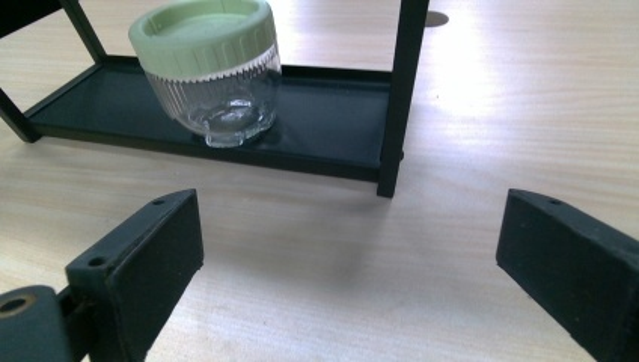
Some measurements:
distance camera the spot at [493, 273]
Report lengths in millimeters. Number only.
164
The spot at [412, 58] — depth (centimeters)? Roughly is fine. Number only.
14
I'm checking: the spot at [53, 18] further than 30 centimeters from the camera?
Yes
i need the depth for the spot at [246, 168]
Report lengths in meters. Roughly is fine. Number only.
0.23
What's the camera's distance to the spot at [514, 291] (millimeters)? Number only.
157
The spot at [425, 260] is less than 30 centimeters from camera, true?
Yes
